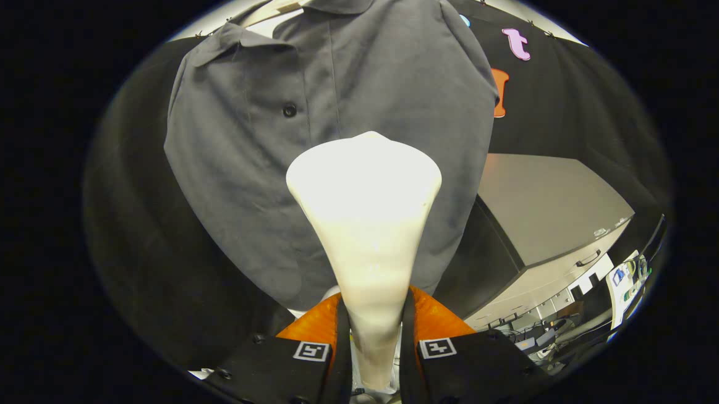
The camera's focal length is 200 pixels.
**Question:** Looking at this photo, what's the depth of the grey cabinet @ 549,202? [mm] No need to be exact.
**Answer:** approx. 252 mm

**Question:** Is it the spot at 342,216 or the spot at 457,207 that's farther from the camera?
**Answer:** the spot at 457,207

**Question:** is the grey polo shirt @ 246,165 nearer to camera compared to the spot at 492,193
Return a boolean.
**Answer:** true

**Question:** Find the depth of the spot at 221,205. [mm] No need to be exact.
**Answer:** approx. 252 mm

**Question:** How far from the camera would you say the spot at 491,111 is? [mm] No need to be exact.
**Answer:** approx. 183 mm

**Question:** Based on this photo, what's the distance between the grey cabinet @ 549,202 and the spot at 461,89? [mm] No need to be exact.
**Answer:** approx. 291 mm

